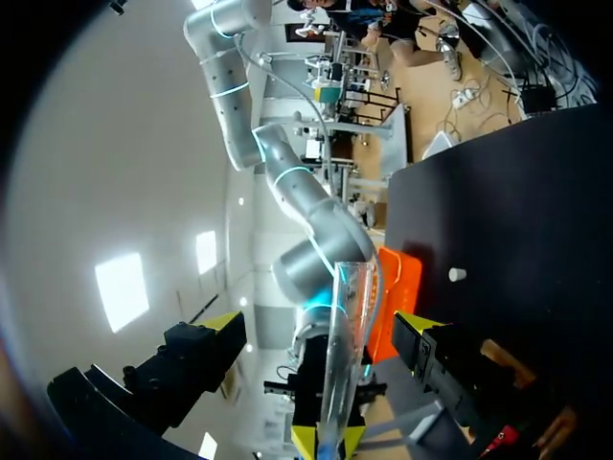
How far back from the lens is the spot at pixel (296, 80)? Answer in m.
4.46 m

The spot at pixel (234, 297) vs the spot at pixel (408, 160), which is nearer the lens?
the spot at pixel (408, 160)

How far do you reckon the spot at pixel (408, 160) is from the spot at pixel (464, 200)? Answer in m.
1.90 m

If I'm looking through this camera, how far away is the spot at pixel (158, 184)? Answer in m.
1.65 m

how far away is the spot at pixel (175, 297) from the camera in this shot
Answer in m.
2.02 m

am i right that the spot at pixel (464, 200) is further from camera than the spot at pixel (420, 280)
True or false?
false

